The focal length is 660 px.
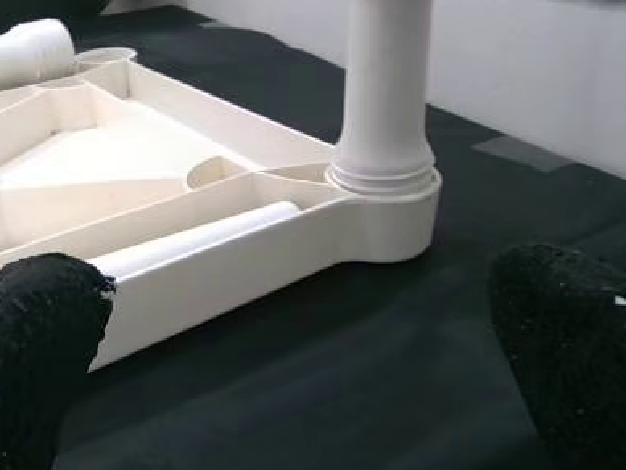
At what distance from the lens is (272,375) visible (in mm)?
238

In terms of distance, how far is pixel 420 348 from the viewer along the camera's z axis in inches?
9.98

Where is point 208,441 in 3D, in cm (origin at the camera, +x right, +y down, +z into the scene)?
(-3.4, 6.6, 21.0)

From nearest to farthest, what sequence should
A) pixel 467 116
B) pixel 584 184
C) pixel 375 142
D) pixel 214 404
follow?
pixel 214 404 < pixel 375 142 < pixel 584 184 < pixel 467 116

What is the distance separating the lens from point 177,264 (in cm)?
24.2

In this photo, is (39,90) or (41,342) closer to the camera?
(41,342)

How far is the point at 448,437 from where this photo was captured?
0.218 m

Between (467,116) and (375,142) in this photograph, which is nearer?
(375,142)

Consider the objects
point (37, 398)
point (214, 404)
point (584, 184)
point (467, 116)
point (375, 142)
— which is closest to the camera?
point (37, 398)

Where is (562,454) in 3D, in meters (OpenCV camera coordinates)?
(0.031, 0.027, 0.086)

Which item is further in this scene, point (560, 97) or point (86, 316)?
point (560, 97)

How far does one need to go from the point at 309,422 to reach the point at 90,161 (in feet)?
0.846

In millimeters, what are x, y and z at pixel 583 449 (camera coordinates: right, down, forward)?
(31, 25, 81)

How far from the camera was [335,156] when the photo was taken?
1.007 ft

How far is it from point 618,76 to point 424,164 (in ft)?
0.570

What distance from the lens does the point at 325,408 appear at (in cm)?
22.6

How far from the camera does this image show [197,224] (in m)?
0.293

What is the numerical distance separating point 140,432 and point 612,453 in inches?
6.65

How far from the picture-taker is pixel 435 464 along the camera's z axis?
8.22 inches

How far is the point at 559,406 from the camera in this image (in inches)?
3.40

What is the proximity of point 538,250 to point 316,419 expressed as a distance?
141 millimetres

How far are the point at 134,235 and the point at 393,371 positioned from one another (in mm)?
116

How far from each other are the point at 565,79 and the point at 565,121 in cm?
2.6
